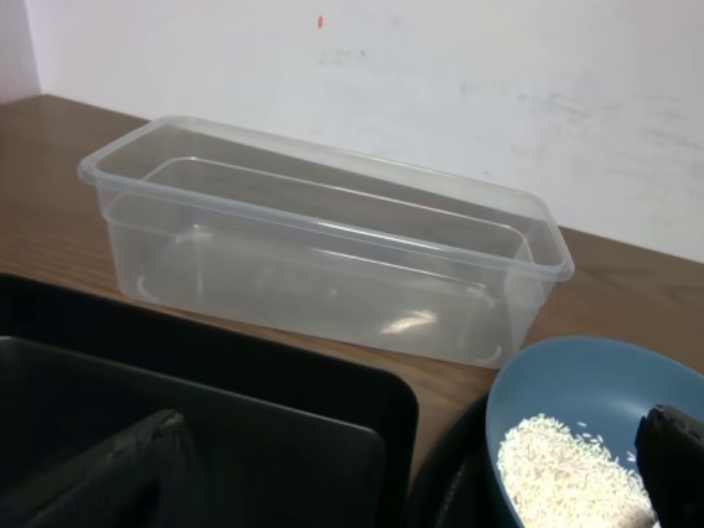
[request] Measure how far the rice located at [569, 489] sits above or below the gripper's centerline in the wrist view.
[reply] 162 mm down.
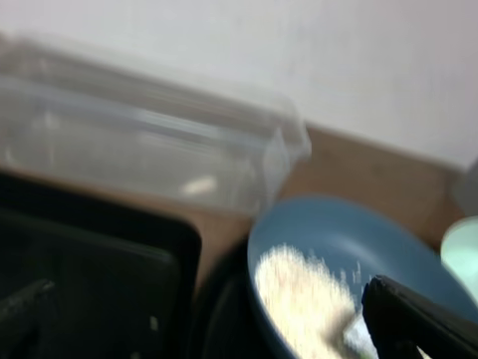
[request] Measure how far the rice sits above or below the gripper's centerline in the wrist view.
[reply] 142 mm down.
